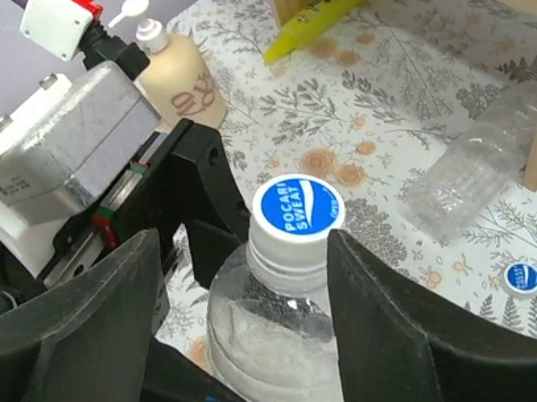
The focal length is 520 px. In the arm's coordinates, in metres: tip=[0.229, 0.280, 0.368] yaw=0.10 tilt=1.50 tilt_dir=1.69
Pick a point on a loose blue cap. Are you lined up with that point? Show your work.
Loose blue cap: at (520, 277)
Going straight down, the gripper lands at: (261, 272)
Offset right in the image ≈ 0.145 m
Offset up in the image ≈ 0.117 m
Image right, in the arm's axes = (cos(yaw), sin(yaw)) = (cos(0.10), sin(0.10)) = (0.995, 0.100)
Image up, in the arm's axes = (-sin(yaw), cos(yaw)) = (-0.100, 0.995)
Move = offset right * image right + offset up * image up = 0.145 * (0.995, 0.100) + 0.117 * (-0.100, 0.995) = (0.133, 0.131) m
Target = tip + move = (0.229, 0.280) + (0.133, 0.131) = (0.362, 0.411) m
Length of the move = sqrt(0.133^2 + 0.131^2) = 0.187 m
Lined up (within 0.02 m)? 0.187 >= 0.02, so no
